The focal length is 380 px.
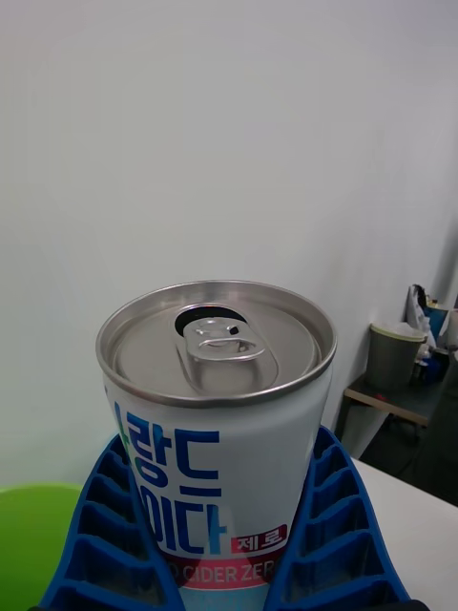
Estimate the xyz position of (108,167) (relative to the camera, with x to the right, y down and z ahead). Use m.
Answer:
(-0.125, -0.146, 0.390)

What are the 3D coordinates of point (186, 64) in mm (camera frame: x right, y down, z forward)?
(-48, -284, 435)

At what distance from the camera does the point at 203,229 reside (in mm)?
535

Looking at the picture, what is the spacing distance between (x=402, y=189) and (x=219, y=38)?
3.381 feet

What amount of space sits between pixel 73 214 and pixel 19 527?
28.0 cm

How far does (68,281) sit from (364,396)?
1266mm

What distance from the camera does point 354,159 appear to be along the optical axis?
90.3 cm

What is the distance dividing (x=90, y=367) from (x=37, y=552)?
18.7 cm

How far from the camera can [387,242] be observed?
133.6cm

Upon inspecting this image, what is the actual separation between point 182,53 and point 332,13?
1.306 ft

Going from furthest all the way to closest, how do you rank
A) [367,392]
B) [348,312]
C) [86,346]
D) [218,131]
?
[367,392], [348,312], [218,131], [86,346]

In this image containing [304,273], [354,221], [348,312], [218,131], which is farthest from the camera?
[348,312]

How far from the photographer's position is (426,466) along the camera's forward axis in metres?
0.99

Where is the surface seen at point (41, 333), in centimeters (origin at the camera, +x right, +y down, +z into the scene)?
(-18.9, 2.7, 38.0)

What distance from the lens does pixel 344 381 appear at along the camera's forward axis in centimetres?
137.7

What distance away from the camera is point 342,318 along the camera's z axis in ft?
3.76

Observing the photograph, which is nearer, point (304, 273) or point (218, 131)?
point (218, 131)

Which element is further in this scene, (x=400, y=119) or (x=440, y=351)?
(x=440, y=351)

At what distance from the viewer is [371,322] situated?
1.46m

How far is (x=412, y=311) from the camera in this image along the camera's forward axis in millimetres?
1996

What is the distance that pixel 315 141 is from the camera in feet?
2.38

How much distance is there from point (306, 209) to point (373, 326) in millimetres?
849
